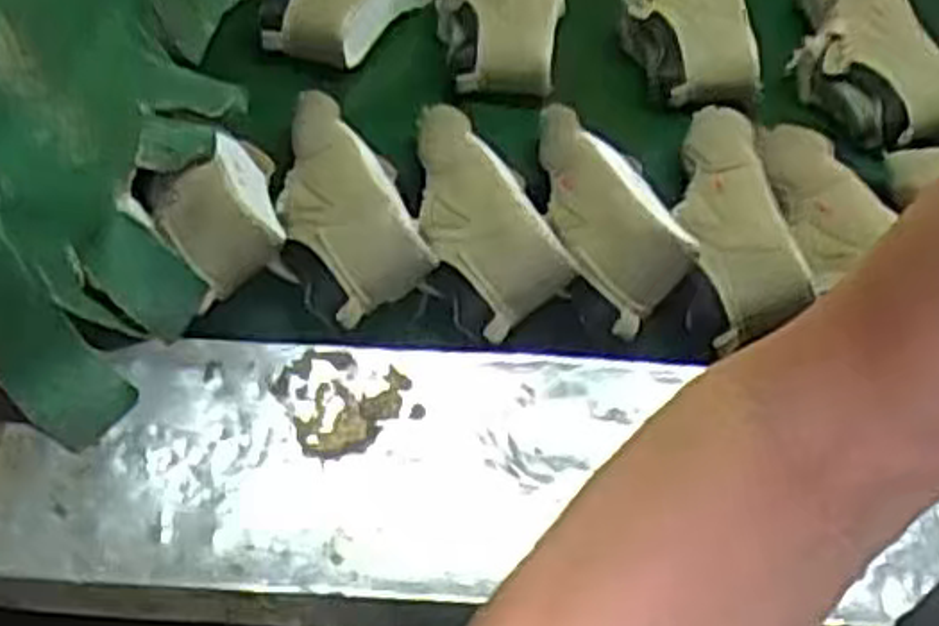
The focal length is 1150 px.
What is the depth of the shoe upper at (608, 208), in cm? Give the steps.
Endpoints: (544, 106), (663, 301)
Physical size ≈ 21.1 cm
Size in pixels = √((663 − 544)² + (301 − 106)²) = 228 px
Depth = focal length × physical size / size in pixels = 1150 × 21.1 / 228 = 106.4 cm
